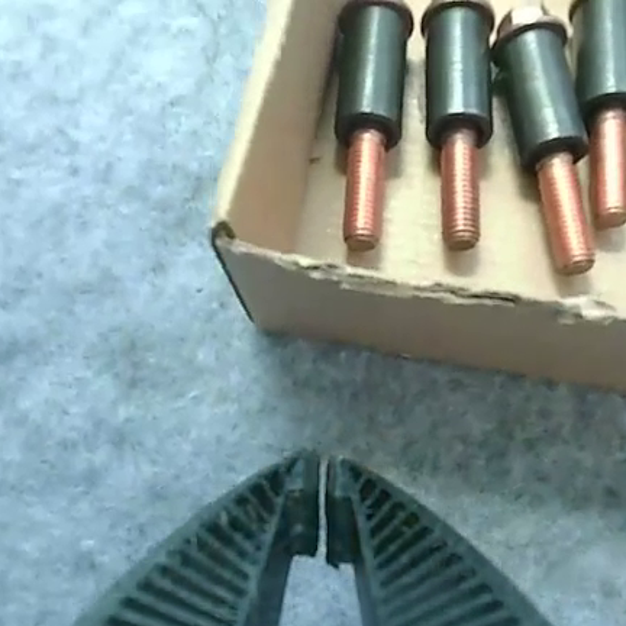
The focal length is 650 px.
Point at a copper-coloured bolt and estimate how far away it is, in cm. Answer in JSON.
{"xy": [365, 187], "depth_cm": 16.4}
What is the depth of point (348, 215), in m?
0.163
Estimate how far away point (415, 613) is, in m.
0.088
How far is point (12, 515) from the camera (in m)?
0.151
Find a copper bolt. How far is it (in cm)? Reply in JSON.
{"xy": [558, 180], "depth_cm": 16.6}
